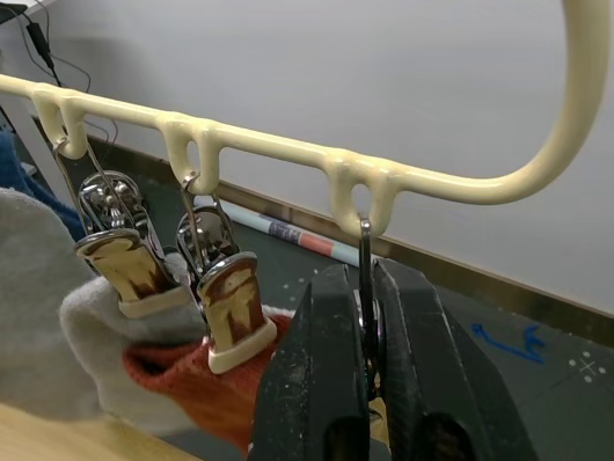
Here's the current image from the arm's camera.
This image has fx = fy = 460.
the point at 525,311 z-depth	1022 millimetres.
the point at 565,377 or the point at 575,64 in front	The point at 575,64.
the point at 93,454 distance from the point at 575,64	326 millimetres.
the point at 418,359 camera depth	66 millimetres.
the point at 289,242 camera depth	1176 millimetres.
